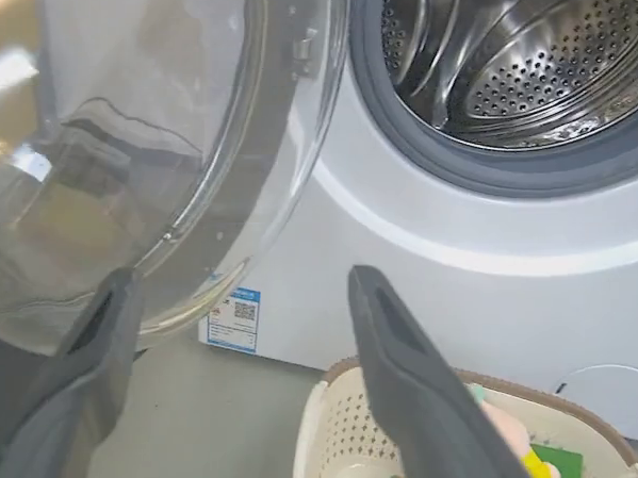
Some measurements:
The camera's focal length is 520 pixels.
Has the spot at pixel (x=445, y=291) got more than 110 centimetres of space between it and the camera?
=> no
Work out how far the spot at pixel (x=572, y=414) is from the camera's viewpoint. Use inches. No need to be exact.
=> 21 inches
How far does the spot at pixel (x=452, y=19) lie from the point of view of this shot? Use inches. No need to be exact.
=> 31 inches
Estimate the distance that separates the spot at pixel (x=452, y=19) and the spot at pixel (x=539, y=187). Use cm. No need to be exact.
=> 39 centimetres
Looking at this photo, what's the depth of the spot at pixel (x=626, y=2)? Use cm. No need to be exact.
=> 73 centimetres
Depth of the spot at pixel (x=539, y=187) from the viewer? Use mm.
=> 526 millimetres
